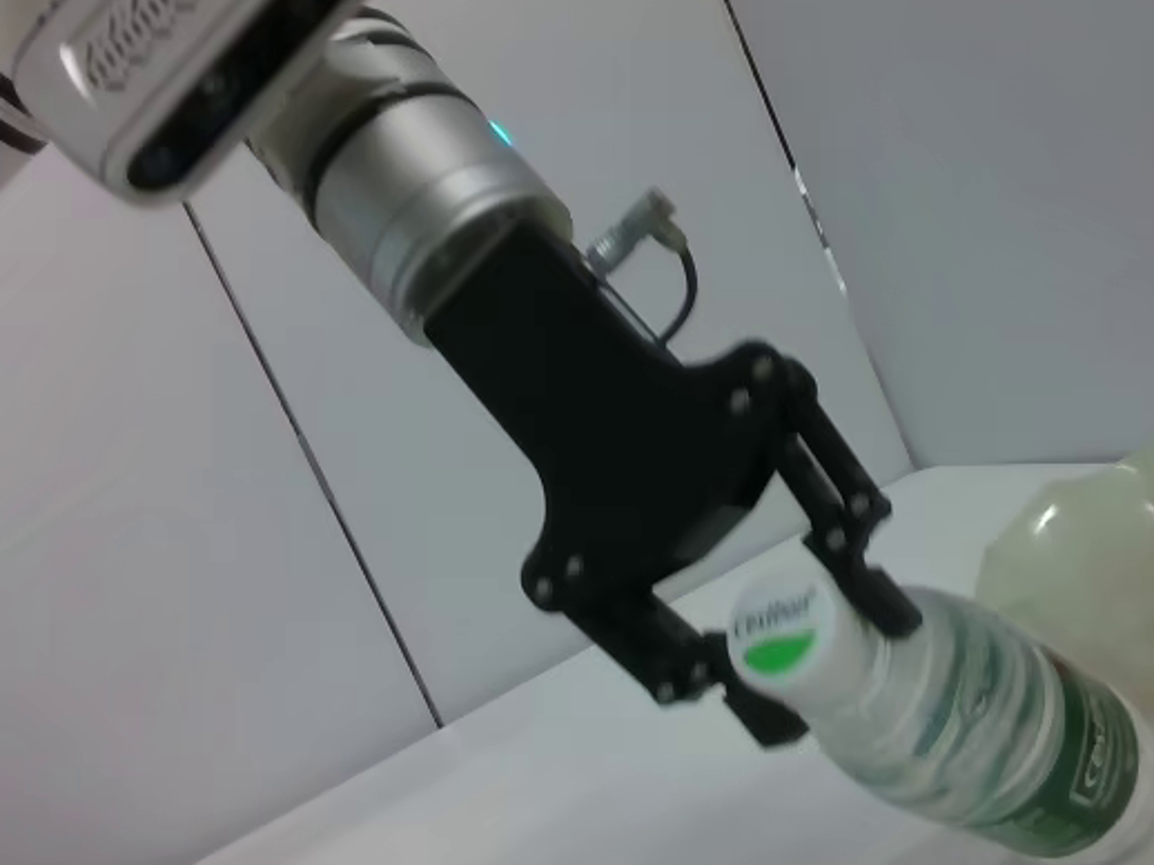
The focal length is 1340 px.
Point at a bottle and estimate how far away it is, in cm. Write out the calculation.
Position in the image: (959, 721)
Edges: (898, 806), (992, 617)
Apparent span = sqrt((992 - 898)**2 + (806 - 617)**2) = 211 px
Real span ~ 5.9 cm
Distance from the camera = focal length * real span / apparent span = 1340 * 5.9 / 211 = 37.5 cm
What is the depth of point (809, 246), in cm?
100.8
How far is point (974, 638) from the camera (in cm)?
37.2
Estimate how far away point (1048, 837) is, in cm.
39.9
